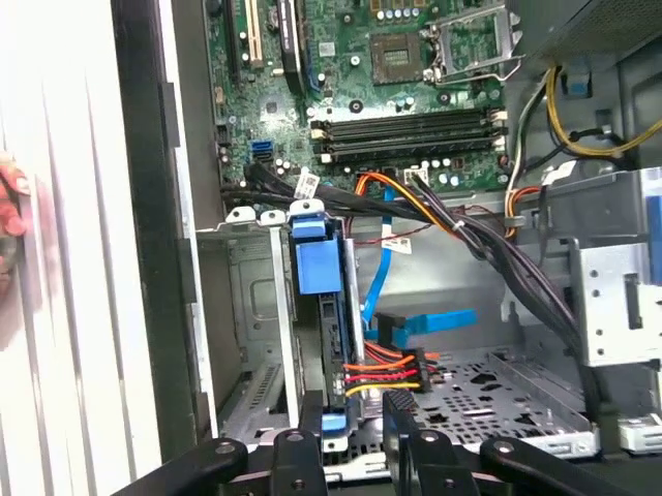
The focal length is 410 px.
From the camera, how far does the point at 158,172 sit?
19.3cm

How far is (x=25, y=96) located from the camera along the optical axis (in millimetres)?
368

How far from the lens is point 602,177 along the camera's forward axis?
22.5 cm

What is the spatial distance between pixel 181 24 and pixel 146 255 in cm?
18.5

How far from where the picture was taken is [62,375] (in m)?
0.373

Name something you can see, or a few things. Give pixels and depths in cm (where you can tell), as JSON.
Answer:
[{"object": "red-orange-yellow wire", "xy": [388, 366]}, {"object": "disk", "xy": [331, 342], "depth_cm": 21.7}, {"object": "flat blue wire", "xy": [434, 321]}]

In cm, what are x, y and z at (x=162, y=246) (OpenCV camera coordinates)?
(-7.8, -0.3, 19.3)

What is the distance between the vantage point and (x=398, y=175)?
1.104ft

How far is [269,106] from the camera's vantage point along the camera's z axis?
0.347m

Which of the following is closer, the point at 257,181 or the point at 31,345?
the point at 257,181

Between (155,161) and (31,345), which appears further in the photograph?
(31,345)

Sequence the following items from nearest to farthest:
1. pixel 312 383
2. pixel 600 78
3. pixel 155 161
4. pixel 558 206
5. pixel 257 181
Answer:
1. pixel 155 161
2. pixel 312 383
3. pixel 558 206
4. pixel 257 181
5. pixel 600 78

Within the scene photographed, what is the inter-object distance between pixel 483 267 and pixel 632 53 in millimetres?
214

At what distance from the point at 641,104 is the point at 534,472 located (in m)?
0.364

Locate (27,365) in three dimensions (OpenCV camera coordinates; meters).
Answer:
(-0.277, 0.104, 0.373)

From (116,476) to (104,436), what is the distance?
0.127ft

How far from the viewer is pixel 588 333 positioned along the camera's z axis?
207 mm

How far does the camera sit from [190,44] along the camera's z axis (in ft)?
0.981
